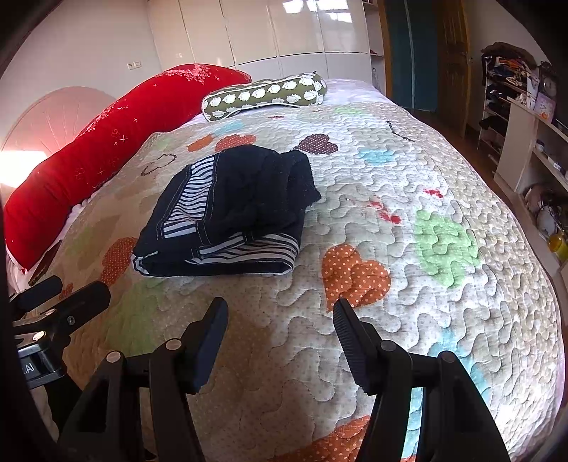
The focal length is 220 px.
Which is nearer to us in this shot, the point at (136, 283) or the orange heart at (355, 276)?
The orange heart at (355, 276)
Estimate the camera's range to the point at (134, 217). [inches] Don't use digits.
Twelve inches
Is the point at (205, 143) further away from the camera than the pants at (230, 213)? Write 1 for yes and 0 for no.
1
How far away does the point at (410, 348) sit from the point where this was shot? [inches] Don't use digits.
Five inches
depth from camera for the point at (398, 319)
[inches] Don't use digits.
Five inches
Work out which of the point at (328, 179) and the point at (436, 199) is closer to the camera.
The point at (436, 199)
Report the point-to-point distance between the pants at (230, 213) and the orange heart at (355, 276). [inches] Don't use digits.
Four inches
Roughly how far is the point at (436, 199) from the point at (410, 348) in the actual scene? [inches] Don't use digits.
Seven inches
